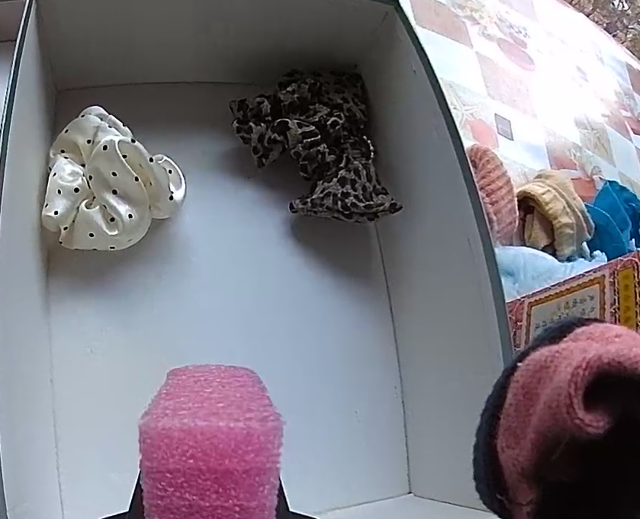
[request] In this image, is the point at [124, 206] over 9 centimeters away from the camera? Answer in JSON.
[reply] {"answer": true}
[request] In this image, is the point at [361, 178] over 60 centimeters away from the camera? Answer in JSON.
[reply] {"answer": false}
[request] In this image, is the point at [407, 367] over 21 centimeters away from the camera? Answer in JSON.
[reply] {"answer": true}
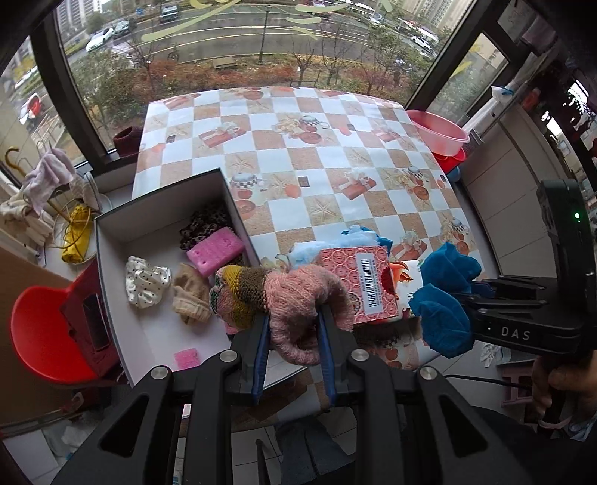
[request] In this image, is the point at [297, 367] over 30 centimeters away from the camera? Answer in JSON.
[reply] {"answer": false}
[request] In this image, is the point at [355, 300] over 16 centimeters away from the camera? Answer in JSON.
[reply] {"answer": true}
[request] In this image, is the point at [325, 277] over 19 centimeters away from the camera? Answer in JSON.
[reply] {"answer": false}
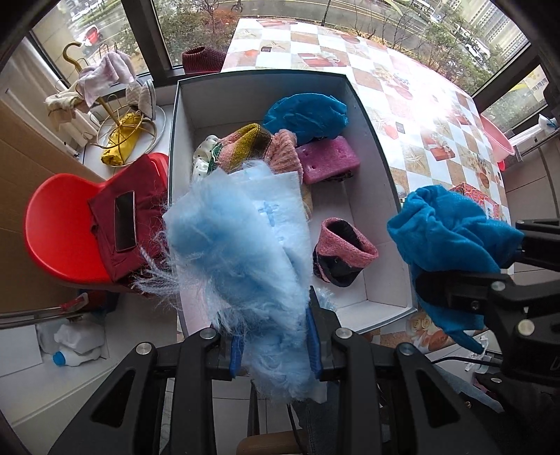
[request] In this image, is the point at [414, 341] over 40 centimeters away from the camera? Answer in JSON.
[reply] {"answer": false}
[request] In this image, is the point at [356, 337] over 3 centimeters away from the camera? Answer in JSON.
[reply] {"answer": true}
[request] In this image, is the point at [370, 345] over 3 centimeters away from the camera? Answer in JSON.
[reply] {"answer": true}
